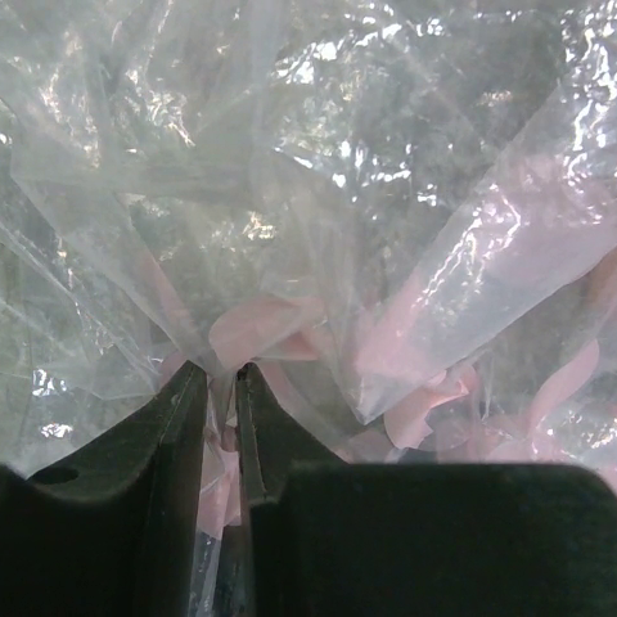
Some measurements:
1. Gripper pointing at the pink zip strip at 257,328 with under 1 inch of offset from its axis?
Yes.
